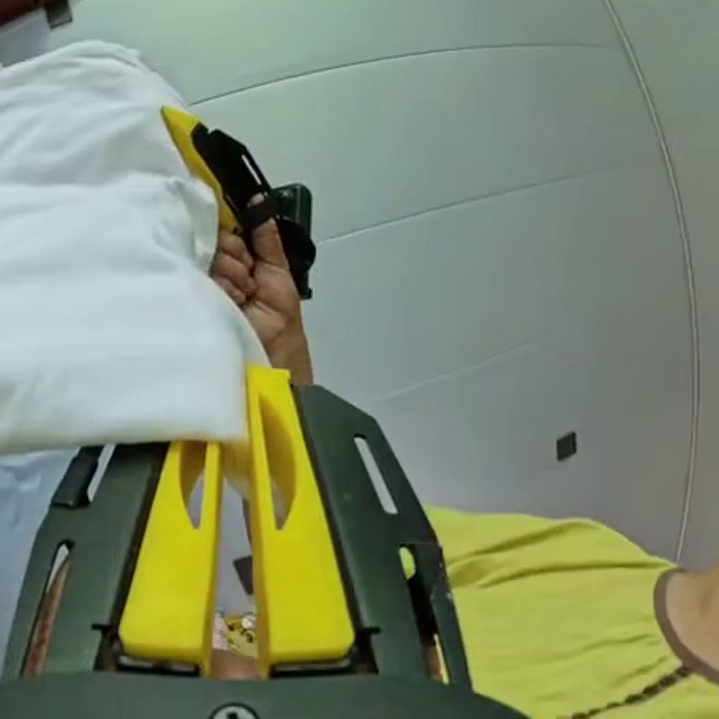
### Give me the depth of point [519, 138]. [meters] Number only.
2.076

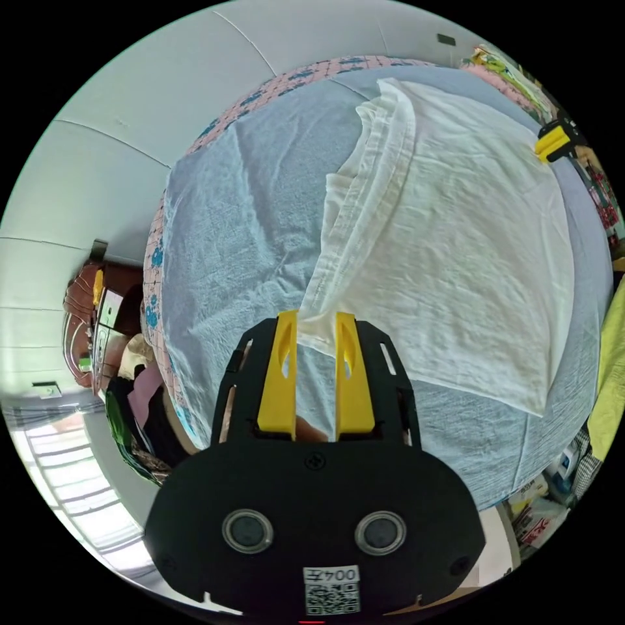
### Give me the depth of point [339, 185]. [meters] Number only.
0.265

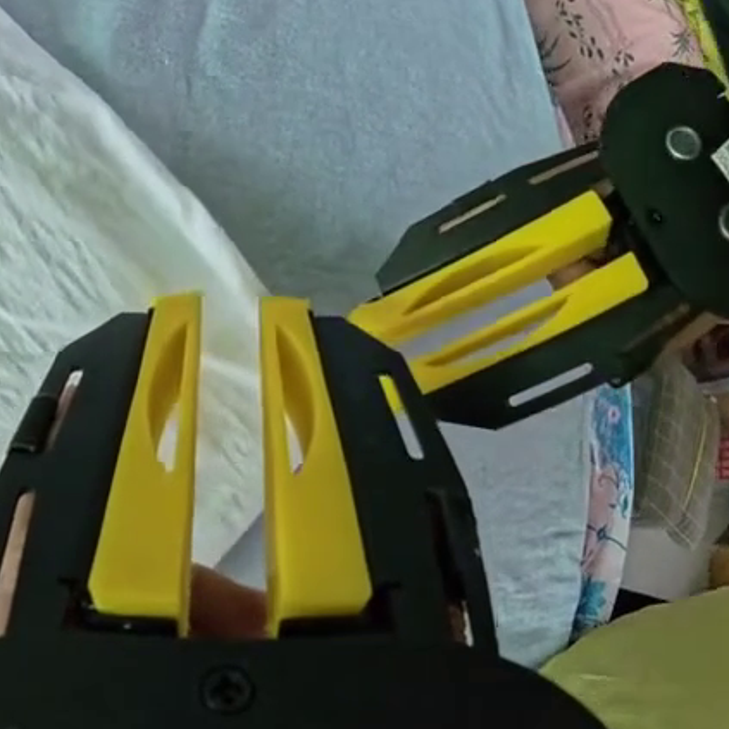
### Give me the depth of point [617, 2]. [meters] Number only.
0.926

